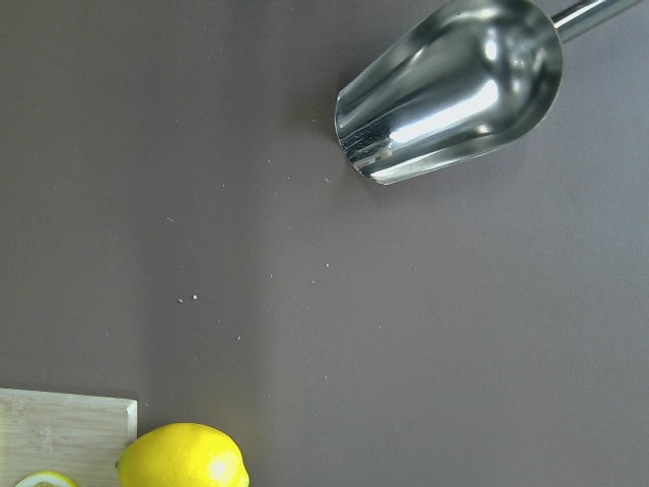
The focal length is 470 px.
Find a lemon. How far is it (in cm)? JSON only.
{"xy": [181, 454], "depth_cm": 32.1}
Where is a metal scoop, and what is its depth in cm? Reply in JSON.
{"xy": [470, 80], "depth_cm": 30.9}
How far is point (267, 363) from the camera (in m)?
0.36
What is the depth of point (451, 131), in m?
0.32
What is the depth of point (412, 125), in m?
0.32
